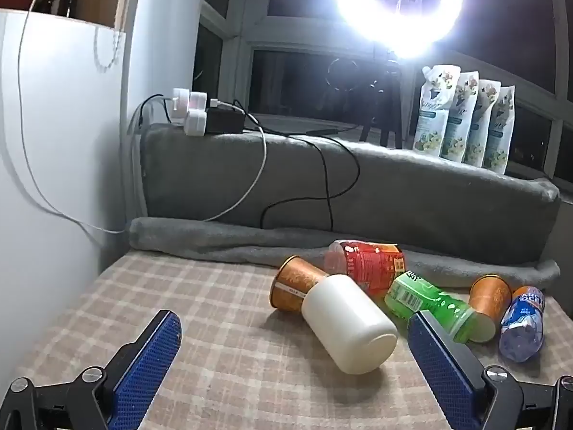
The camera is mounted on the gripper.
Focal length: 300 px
Prompt: Report the depth value at the orange cup at [298, 276]. (Unit: cm) Digits only.
Response: 33.4

Prompt: Does the orange cup at [298, 276] stretch wider than 6 centimeters?
Response: No.

Prompt: Can u tell how long the orange cup at [298, 276] is
(Unit: cm) Digits only.
Response: 6.7

Prompt: How far apart, point to point, are the plaid cloth at [253, 419] and the orange cup at [298, 276]? (Unit: cm) Digits only.
Response: 16.6

Prompt: How far off is the plaid cloth at [253, 419] from whoever took this picture? (Unit: cm) Digits only.
Response: 21.7

